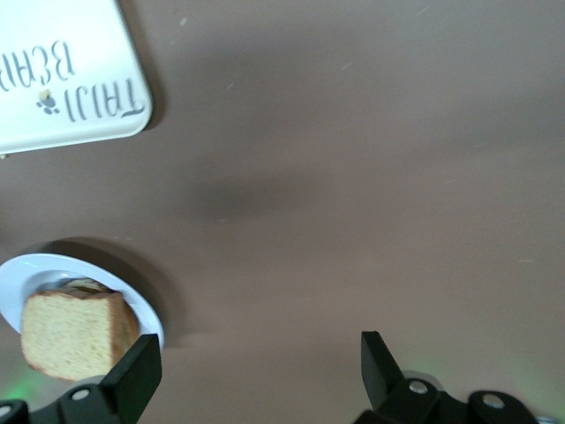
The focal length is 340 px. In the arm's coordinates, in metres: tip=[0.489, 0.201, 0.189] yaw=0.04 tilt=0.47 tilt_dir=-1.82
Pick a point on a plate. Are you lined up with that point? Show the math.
Plate: pixel (26, 274)
Where the gripper would land: (299, 167)
Offset right in the picture ≈ -0.325 m
Offset up in the picture ≈ -0.141 m
Picture right, in the arm's axes = (cos(yaw), sin(yaw)) = (cos(0.04), sin(0.04)) = (0.999, 0.040)
Picture up, in the arm's axes = (-sin(yaw), cos(yaw)) = (-0.040, 0.999)
Move = offset right × picture right + offset up × picture up = -0.325 × (0.999, 0.040) + (-0.141) × (-0.040, 0.999) = (-0.319, -0.154) m
New position = tip + move = (0.489, 0.201) + (-0.319, -0.154) = (0.170, 0.047) m
Distance to move = √((-0.319)² + (-0.154)²) = 0.354 m
Lined up (within 0.02 m)? 0.354 ≥ 0.02, so no
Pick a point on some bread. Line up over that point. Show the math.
Bread: pixel (79, 326)
Where the gripper would land: (299, 167)
Offset right in the picture ≈ -0.255 m
Offset up in the picture ≈ -0.191 m
Picture right, in the arm's axes = (cos(yaw), sin(yaw)) = (cos(0.04), sin(0.04)) = (0.999, 0.040)
Picture up, in the arm's axes = (-sin(yaw), cos(yaw)) = (-0.040, 0.999)
Move = offset right × picture right + offset up × picture up = -0.255 × (0.999, 0.040) + (-0.191) × (-0.040, 0.999) = (-0.247, -0.201) m
New position = tip + move = (0.489, 0.201) + (-0.247, -0.201) = (0.242, 0.000) m
Distance to move = √((-0.247)² + (-0.201)²) = 0.318 m
Already lined up (within 0.02 m)? 0.318 ≥ 0.02, so no
